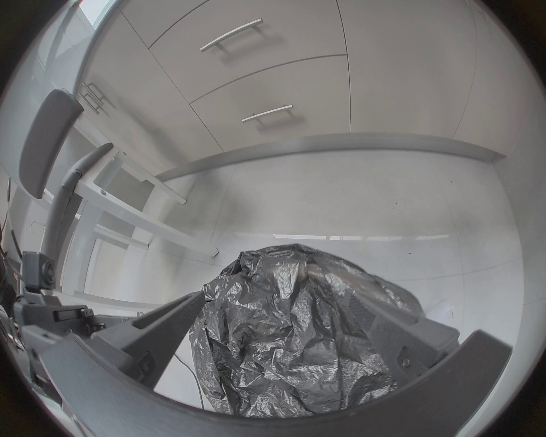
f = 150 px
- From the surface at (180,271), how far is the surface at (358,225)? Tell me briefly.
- 63.5 cm or so.
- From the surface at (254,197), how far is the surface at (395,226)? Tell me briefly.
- 45.8 cm or so.
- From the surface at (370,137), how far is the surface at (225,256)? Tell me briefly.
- 64.3 cm or so.
